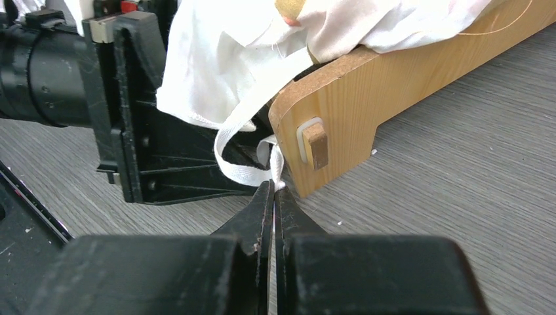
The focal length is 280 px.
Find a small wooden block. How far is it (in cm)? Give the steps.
Position in the image: (315, 138)
Opposite edges: (304, 149), (327, 144)
Size in pixels = √((327 - 304)² + (149 - 144)²) = 24 px
Real size ≈ 1.3 cm
Distance from the camera = focal length · real size / size in pixels = 280 · 1.3 / 24 = 15.2 cm
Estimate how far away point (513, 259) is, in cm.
17.2
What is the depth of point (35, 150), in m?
0.289
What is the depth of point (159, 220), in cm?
22.8
